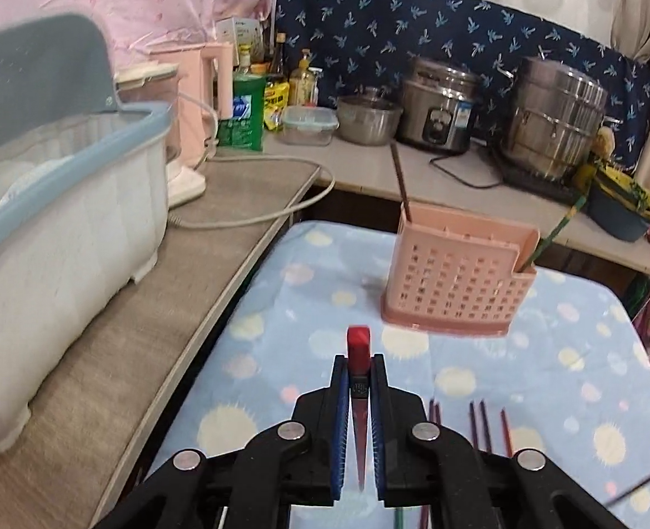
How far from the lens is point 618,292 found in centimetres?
76.3

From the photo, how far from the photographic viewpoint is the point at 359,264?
53.4 cm

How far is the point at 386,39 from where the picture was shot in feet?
3.211

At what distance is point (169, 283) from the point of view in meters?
0.373

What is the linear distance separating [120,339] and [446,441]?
0.338 metres

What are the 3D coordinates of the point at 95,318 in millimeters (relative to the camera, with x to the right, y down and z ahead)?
(-258, 57, 316)

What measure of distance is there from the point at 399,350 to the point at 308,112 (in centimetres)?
72.6

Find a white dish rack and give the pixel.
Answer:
(25,225)

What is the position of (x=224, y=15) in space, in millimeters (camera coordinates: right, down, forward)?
(-333, -768, 820)

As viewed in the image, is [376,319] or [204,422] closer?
[204,422]

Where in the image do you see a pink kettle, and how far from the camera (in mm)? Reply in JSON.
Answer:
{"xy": [208, 87], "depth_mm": 563}

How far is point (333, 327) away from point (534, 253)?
11.09 inches

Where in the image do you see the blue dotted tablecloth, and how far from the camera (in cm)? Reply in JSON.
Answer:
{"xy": [551, 359], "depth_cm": 39.0}

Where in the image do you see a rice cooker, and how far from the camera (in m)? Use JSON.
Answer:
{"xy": [440, 109], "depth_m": 0.821}

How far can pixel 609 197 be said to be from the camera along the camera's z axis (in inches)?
25.73

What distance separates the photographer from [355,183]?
2.271 ft

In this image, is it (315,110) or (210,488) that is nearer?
(210,488)

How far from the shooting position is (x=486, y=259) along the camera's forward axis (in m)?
0.357

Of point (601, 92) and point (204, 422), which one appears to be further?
point (601, 92)

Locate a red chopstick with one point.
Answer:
(359,343)

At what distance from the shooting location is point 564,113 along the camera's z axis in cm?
63.9

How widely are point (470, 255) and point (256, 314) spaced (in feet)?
0.890

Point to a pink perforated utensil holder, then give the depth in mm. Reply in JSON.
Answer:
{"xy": [454, 276], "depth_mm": 377}
